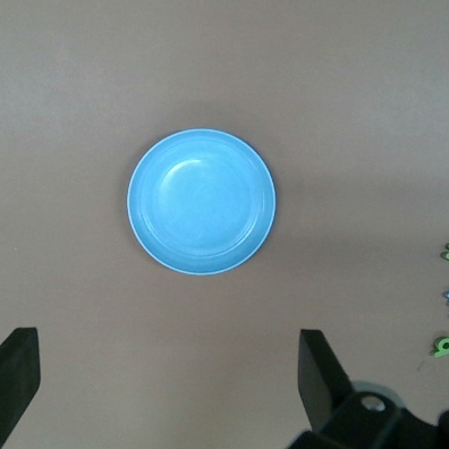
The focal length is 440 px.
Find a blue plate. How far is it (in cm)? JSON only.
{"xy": [201, 194], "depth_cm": 61.5}
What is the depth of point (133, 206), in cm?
60.0
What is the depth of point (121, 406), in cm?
65.7
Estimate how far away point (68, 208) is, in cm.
61.9
